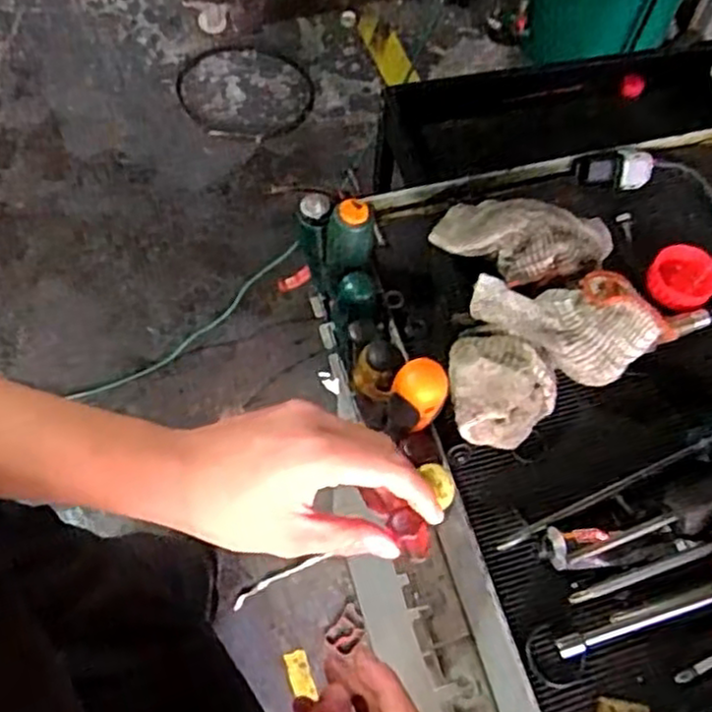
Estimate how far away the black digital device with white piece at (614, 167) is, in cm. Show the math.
Edges: (574, 162), (652, 173)
Physical size ≈ 6.2 cm
Size in the image = √((652 − 574)² + (173 − 162)²) = 79 px
Focal length ≈ 720 px
Distance = focal length × physical size / size in the image = 720 × 6.2 / 79 = 56.5 cm
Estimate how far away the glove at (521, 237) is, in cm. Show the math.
Edges: (429, 242), (611, 233)
Physical size ≈ 12.1 cm
Size in the image = √((611 − 429)² + (242 − 233)²) = 182 px
Distance = focal length × physical size / size in the image = 720 × 12.1 / 182 = 47.9 cm
